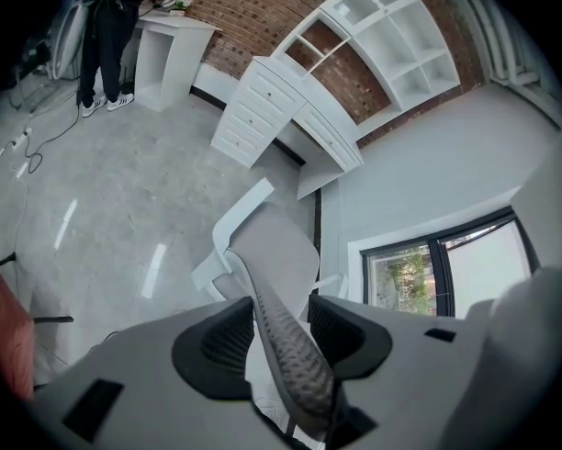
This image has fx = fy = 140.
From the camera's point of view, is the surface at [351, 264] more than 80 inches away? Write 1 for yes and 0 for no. 0
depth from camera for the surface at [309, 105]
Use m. Looks like 0.653 meters.
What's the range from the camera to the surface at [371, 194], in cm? Depth: 109.3 centimeters.
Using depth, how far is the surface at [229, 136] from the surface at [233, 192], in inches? I'd say 17.0 inches.
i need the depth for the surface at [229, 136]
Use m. Roughly 0.907 meters from the viewpoint.
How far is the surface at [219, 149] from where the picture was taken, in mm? I'd estimate 1016 millimeters.
